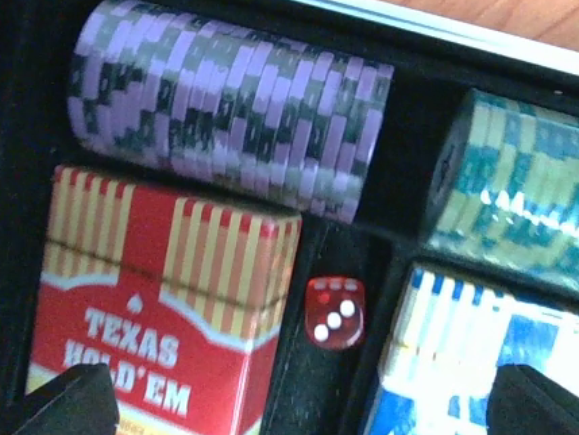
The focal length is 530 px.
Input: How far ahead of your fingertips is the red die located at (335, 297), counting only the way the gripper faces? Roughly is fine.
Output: It's 2 in.
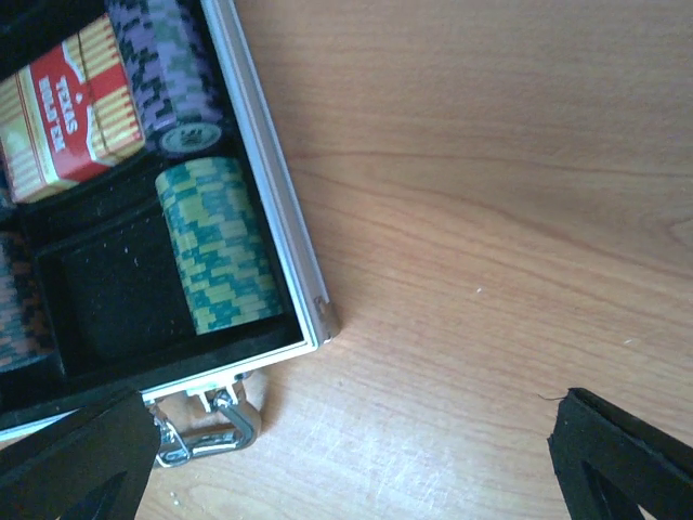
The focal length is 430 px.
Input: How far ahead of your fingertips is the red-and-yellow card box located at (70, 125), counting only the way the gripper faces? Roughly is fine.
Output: It's 6 in.
